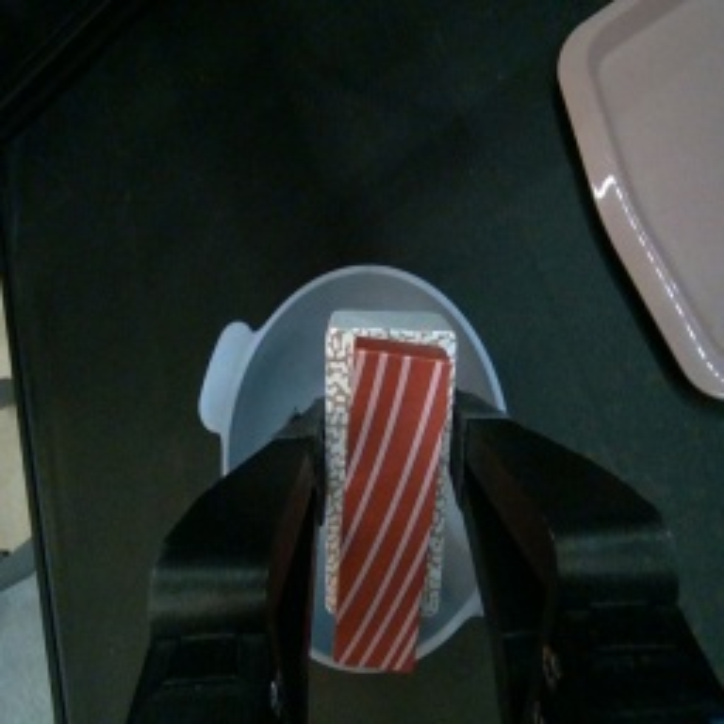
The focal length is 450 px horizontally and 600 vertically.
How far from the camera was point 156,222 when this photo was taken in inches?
13.13

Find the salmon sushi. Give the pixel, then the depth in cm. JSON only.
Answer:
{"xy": [397, 425], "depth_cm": 11.4}

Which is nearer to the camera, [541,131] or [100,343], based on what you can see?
[541,131]

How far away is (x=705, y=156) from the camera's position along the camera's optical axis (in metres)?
0.220

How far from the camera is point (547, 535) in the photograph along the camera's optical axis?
0.246 ft

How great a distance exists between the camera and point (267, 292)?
0.291 m

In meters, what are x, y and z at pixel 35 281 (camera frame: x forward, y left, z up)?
(0.364, 0.272, 0.049)

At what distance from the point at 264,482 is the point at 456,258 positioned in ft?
0.613

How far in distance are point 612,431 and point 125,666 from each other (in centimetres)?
30.4

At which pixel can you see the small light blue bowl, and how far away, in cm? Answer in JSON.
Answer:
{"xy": [270, 340], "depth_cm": 24.1}

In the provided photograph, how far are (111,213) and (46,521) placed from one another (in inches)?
7.10

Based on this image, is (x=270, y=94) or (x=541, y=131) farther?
(x=270, y=94)

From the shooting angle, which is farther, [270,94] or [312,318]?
[270,94]

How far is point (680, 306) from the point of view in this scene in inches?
8.25

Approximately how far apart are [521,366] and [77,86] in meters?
0.416

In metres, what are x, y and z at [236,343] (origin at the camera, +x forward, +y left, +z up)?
(0.257, 0.074, 0.007)

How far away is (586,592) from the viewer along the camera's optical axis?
71 millimetres

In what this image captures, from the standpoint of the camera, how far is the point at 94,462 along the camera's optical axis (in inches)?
12.35

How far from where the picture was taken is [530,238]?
242 mm
